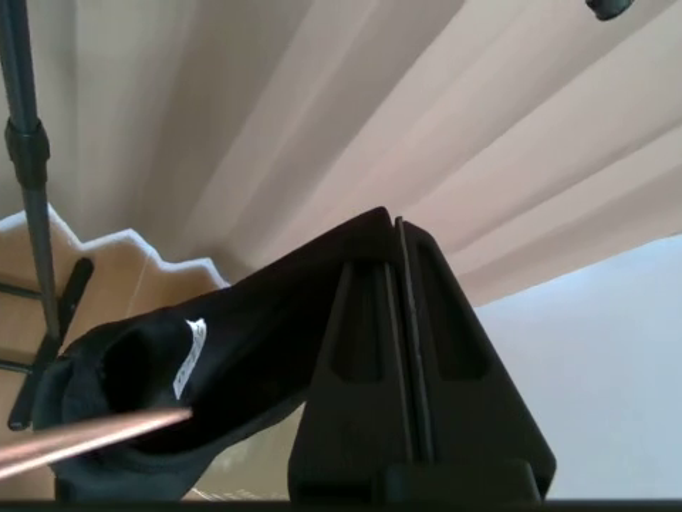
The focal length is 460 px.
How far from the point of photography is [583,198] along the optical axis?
81.1 cm

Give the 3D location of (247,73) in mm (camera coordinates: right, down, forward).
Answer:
(-134, -267, 676)

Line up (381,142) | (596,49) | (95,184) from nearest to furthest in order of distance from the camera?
(596,49)
(381,142)
(95,184)

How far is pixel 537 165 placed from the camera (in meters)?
0.753

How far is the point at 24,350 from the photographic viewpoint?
107.6 centimetres

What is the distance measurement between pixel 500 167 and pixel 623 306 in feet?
1.348

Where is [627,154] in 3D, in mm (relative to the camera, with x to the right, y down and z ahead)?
(441, -156, 686)

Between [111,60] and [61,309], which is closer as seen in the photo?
[111,60]

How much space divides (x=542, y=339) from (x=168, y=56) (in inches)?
37.09

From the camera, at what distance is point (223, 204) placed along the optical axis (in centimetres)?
103.8

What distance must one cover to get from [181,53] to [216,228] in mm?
531

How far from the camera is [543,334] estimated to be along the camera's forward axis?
104.7 centimetres

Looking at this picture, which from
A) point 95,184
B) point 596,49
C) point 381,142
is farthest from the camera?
point 95,184

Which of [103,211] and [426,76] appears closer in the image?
[426,76]

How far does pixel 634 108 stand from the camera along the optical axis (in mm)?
606

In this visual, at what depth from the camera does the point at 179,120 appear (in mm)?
802

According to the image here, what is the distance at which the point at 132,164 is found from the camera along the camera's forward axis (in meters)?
0.952

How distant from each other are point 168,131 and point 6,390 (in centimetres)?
70.6

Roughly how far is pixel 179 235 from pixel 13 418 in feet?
1.772

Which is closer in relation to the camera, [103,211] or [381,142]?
[381,142]

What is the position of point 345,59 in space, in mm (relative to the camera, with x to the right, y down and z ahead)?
(8, -271, 632)

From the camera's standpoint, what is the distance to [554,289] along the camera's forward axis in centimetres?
105.3

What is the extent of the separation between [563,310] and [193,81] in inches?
34.71
